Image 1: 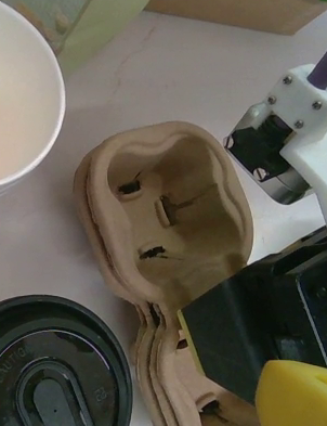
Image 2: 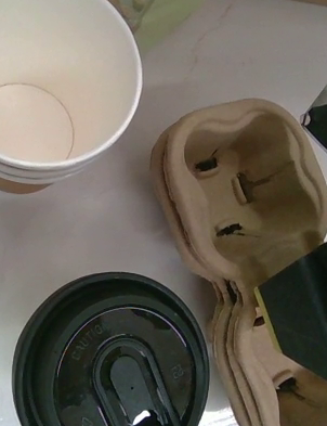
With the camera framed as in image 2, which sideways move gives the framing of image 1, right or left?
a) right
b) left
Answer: a)
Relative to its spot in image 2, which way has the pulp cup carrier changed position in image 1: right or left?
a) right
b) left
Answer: b)
